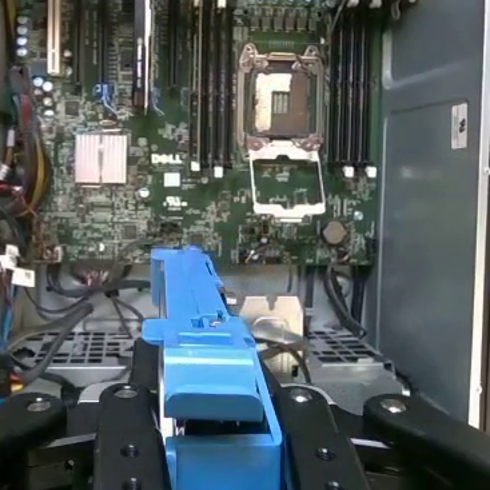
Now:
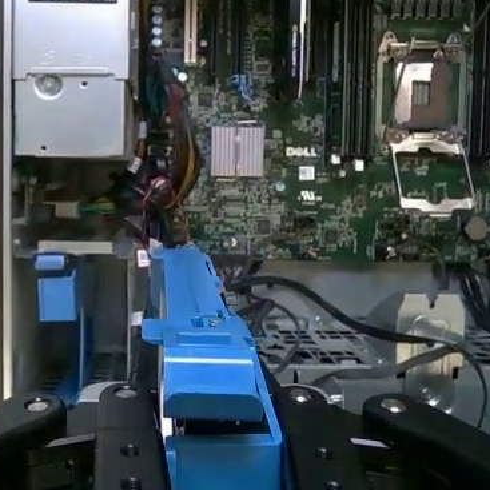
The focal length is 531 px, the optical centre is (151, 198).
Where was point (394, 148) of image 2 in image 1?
[252, 156]
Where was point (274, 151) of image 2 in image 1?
[140, 158]
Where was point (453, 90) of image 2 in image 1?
[311, 99]
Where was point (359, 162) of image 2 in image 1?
[218, 169]
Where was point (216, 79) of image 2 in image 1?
[83, 88]
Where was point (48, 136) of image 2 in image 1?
out of view
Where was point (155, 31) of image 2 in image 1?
[20, 41]
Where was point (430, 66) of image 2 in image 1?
[289, 76]
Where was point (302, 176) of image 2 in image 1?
[167, 183]
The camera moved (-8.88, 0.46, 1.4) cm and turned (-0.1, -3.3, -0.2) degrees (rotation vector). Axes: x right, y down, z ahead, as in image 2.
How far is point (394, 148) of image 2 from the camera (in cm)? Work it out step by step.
Match in image 1: (252, 156)
Lens distortion: small
Corrected for the turn = (252, 156) rotated by (0.1, 3.3, 0.2) degrees = (284, 155)
Parallax in x = 284 − 394 = -110 px
Pixels from centre = 284 − 151 = 133 px
Depth = (focal length × move right − pixels from centre × move ahead) ÷ parallax = (531 × (-8.88) − 133 × 1.4) ÷ (-110) = (-4715.28 − 186.2) ÷ (-110) = -4901.48 ÷ (-110) = 44.6 cm
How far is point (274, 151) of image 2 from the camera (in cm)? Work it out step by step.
Match in image 1: (140, 158)
Lens distortion: small
Corrected for the turn = (140, 158) rotated by (0.1, 3.3, 0.2) degrees = (171, 157)
Parallax in x = 171 − 274 = -103 px
Pixels from centre = 171 − 151 = 20 px
Depth = (focal length × move right − pixels from centre × move ahead) ÷ parallax = (531 × (-8.88) − 20 × 1.4) ÷ (-103) = (-4715.28 − 28) ÷ (-103) = -4743.28 ÷ (-103) = 46.1 cm
